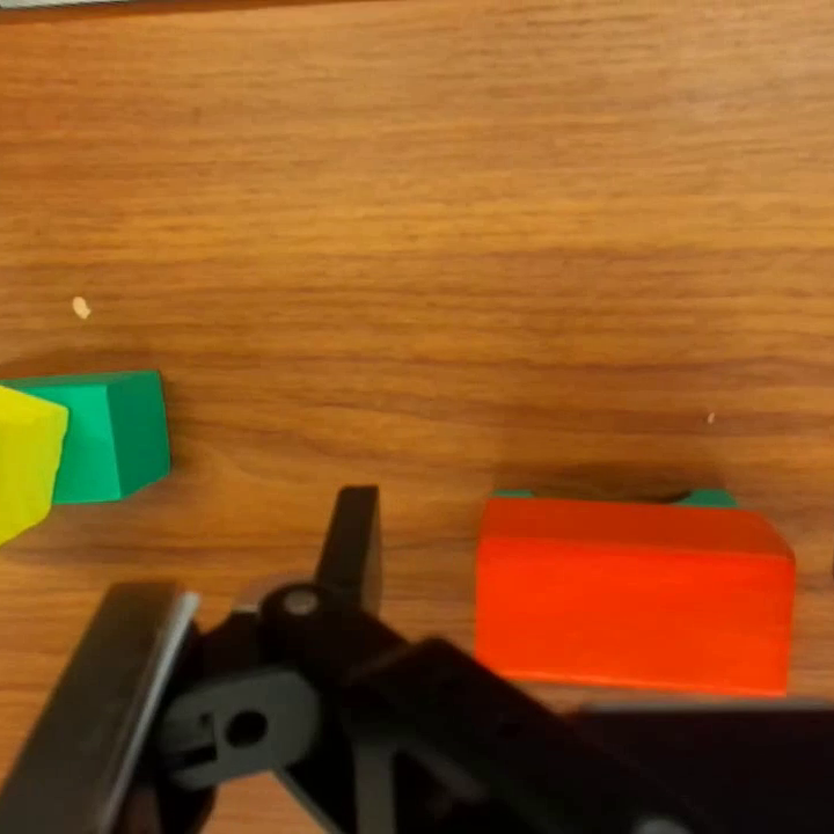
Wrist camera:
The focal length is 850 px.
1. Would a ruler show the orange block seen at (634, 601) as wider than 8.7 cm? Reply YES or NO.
NO
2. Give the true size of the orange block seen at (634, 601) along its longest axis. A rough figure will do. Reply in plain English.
My estimate is 6 cm.
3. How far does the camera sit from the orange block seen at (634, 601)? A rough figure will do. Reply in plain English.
Somewhere near 17 cm.
